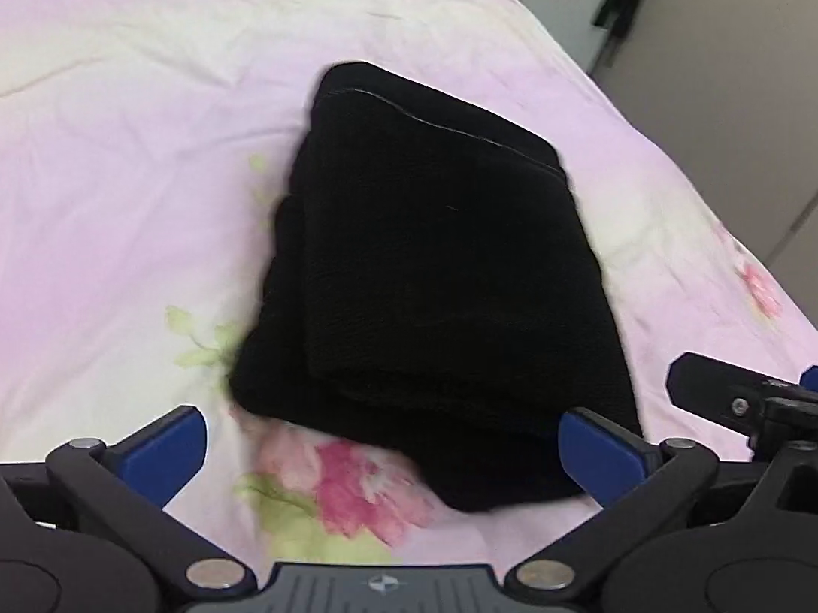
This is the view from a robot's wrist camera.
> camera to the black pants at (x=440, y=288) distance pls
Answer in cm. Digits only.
28.6
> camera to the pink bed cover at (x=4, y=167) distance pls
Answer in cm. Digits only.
38.3
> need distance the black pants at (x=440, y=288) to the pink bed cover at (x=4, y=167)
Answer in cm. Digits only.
37.1
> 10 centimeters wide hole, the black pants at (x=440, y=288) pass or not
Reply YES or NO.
NO
